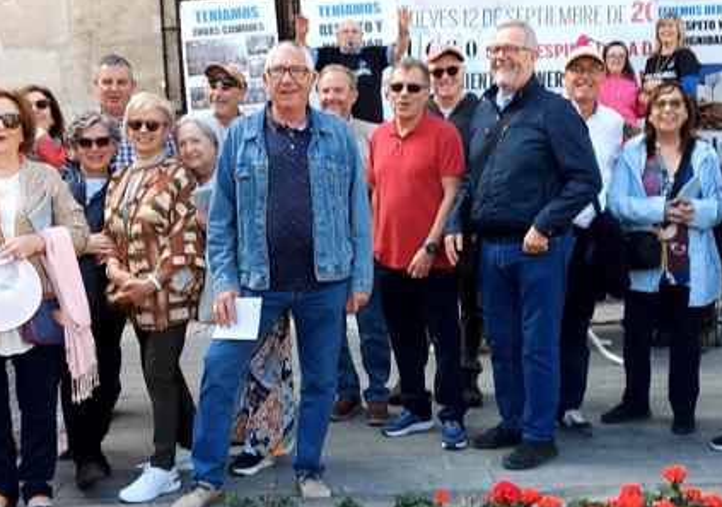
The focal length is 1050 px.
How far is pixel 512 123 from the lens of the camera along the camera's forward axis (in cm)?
457

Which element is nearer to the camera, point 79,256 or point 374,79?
point 79,256

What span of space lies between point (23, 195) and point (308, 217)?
1143 mm

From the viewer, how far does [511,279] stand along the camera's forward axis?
4665 millimetres

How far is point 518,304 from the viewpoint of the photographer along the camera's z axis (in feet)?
15.6

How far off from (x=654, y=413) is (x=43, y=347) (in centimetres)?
304

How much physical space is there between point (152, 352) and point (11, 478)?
75cm

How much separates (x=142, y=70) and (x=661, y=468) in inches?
215

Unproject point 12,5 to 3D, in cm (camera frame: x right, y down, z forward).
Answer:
(-277, -197, 828)

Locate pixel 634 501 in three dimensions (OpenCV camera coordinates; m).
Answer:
(0.94, 0.85, 3.65)

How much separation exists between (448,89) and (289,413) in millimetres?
1804

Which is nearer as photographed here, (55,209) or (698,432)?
(55,209)

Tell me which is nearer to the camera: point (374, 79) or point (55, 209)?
point (55, 209)

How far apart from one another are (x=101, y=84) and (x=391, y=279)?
179 centimetres

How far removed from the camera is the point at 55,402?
4392 mm

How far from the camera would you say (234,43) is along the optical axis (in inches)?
305

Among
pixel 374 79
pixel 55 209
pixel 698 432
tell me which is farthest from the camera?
pixel 374 79

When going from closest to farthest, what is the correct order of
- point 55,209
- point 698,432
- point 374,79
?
point 55,209, point 698,432, point 374,79

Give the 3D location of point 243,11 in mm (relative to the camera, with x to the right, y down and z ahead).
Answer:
(-872, -1795, 7680)

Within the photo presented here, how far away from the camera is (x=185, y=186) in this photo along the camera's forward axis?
4.39 m

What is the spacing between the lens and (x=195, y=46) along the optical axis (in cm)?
776

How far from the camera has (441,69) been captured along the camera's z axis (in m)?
5.24

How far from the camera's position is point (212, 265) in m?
4.25
